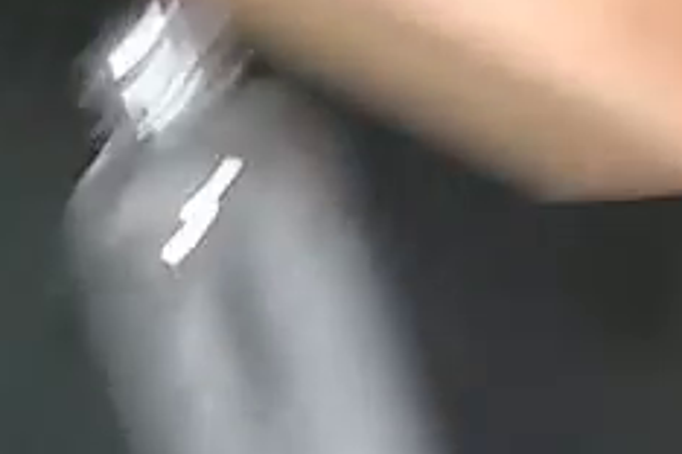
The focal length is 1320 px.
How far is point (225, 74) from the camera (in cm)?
21.1
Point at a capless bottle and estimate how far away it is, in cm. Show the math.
Position in the image: (269, 432)
Endpoints: (118, 410), (396, 311)
Size in the image = sqrt((396 - 118)^2 + (410 - 311)^2) = 295 px
Actual size: about 5.2 cm
Distance from the camera = focal length * actual size / size in the image = 1320 * 5.2 / 295 = 23.3 cm
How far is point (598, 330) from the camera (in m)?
0.253
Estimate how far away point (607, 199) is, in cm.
24.8
